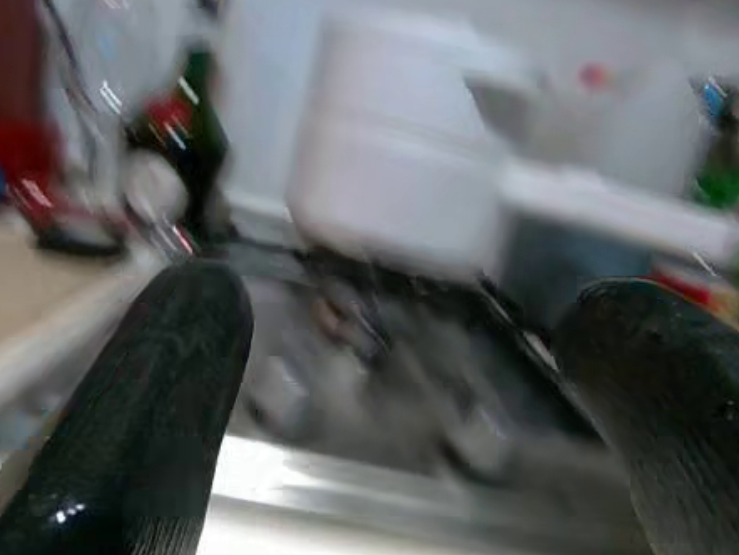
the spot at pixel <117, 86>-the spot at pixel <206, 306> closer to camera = The spot at pixel <206, 306>
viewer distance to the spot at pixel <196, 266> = 9.6 centimetres
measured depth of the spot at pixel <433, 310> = 56.1 centimetres
